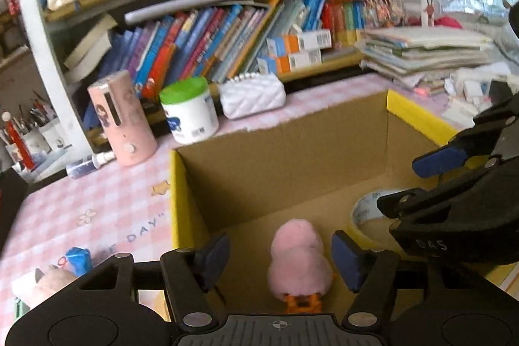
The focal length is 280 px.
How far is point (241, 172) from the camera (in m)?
0.287
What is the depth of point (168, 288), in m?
0.074
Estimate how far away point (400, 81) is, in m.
0.587
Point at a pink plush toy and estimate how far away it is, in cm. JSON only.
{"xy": [299, 270], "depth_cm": 20.6}
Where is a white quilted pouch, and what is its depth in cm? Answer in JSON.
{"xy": [249, 93], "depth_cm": 52.6}
